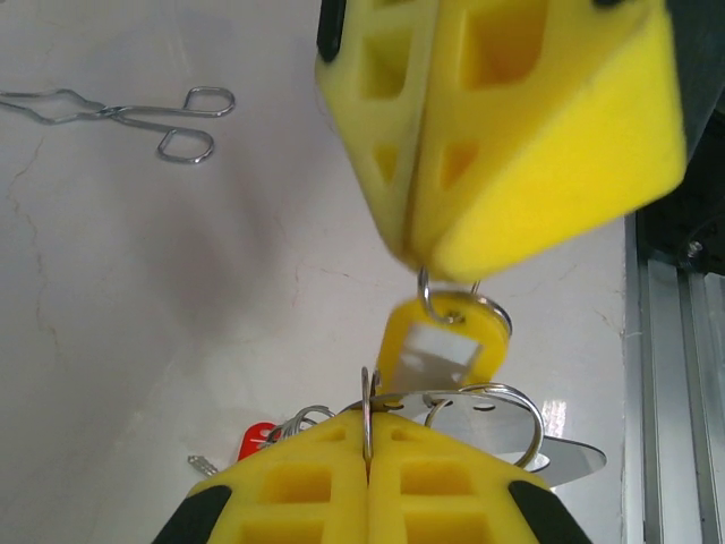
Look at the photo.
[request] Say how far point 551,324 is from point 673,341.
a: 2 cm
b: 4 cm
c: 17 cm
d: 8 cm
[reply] d: 8 cm
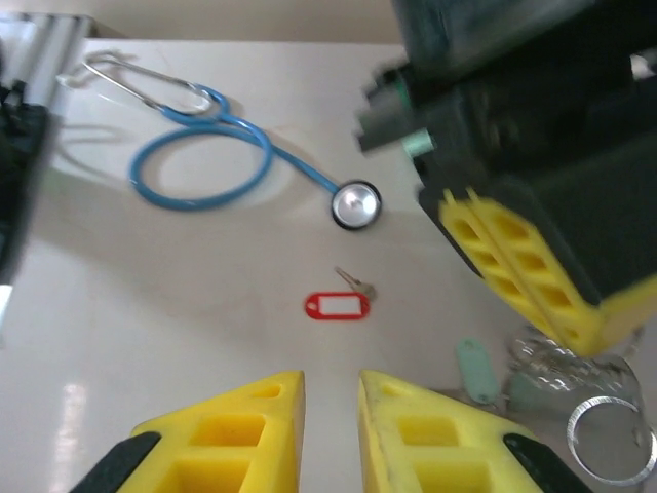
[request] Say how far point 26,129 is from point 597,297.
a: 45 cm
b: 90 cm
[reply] a: 45 cm
